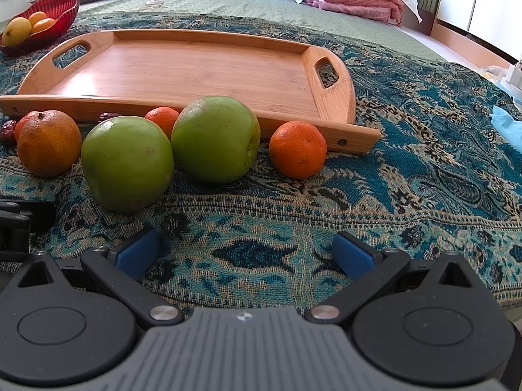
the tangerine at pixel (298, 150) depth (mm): 180
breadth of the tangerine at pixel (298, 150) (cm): 4.1
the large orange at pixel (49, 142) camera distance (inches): 5.9
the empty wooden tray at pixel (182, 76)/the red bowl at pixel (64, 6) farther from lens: red bowl
